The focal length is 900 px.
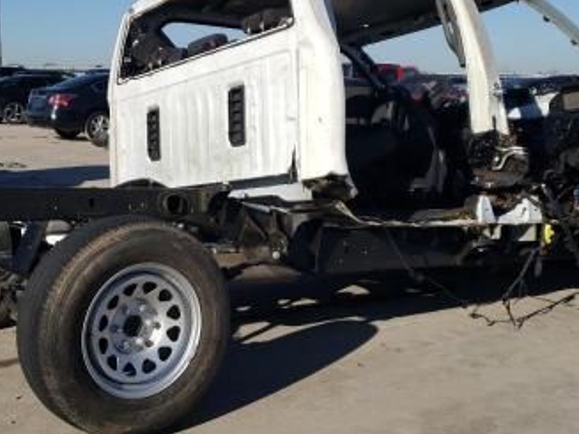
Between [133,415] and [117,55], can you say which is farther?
[117,55]

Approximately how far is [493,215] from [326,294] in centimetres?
149

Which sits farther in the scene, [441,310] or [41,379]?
[441,310]

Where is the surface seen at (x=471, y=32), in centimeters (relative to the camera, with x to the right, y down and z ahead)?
(101, -102, 502)

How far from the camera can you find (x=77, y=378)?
3.37 metres

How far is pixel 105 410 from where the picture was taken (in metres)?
3.46

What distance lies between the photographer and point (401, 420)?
3928mm

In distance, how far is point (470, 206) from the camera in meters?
5.09

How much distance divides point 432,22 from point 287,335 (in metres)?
2.43

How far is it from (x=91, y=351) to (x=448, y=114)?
312cm

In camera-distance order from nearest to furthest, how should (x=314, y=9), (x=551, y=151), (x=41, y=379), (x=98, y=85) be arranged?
(x=41, y=379), (x=314, y=9), (x=551, y=151), (x=98, y=85)

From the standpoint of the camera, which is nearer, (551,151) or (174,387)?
(174,387)

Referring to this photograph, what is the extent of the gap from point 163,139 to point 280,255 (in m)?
1.26

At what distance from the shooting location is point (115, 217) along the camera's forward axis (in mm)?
3739

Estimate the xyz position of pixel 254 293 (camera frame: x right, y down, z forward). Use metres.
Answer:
(-0.25, 0.53, 6.29)

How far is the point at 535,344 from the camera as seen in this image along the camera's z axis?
5098mm

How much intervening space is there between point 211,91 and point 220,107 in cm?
13

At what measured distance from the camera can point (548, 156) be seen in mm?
5806

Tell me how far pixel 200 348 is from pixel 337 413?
73 centimetres

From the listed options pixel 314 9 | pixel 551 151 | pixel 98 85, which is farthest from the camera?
pixel 98 85

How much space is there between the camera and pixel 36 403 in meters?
4.07

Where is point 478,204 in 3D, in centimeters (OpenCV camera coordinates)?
(106, -7, 506)

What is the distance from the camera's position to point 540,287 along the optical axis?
260 inches
